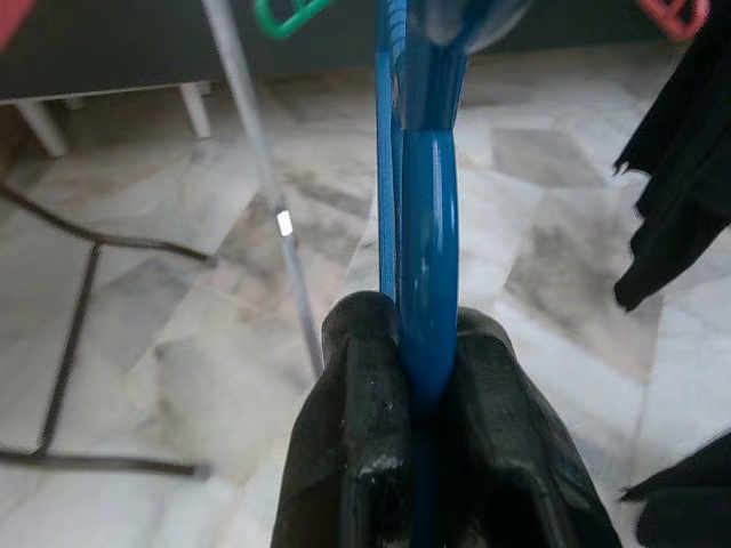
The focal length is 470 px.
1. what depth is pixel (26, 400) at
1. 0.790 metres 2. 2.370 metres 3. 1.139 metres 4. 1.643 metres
1.
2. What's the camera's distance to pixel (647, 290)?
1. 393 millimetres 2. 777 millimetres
2.
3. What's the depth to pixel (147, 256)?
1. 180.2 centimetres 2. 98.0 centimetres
2.
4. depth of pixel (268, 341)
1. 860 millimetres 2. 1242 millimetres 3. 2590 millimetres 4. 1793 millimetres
1.
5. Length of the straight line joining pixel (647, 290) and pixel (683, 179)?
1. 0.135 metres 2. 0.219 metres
2.
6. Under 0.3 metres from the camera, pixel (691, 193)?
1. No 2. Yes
1.
